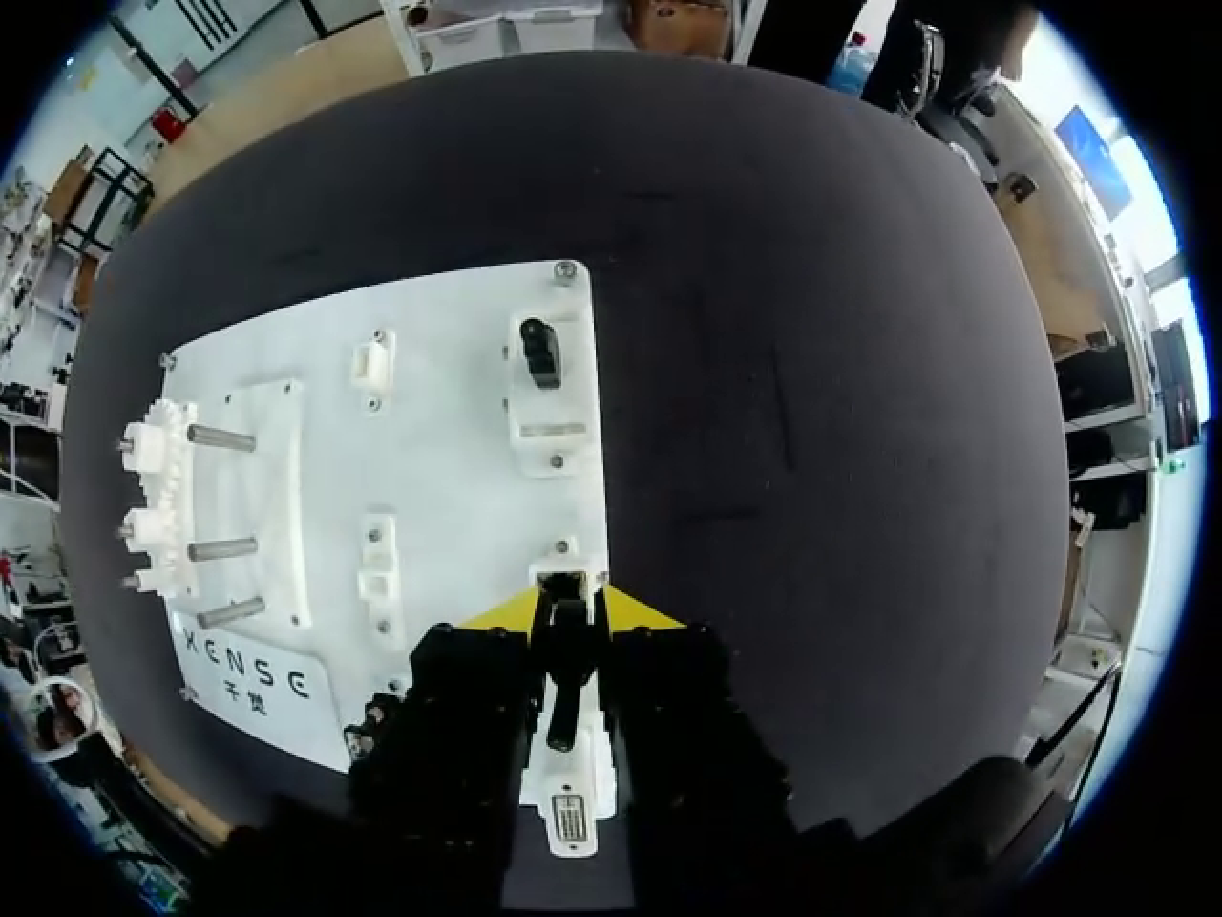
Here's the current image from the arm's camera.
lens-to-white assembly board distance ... 16 centimetres
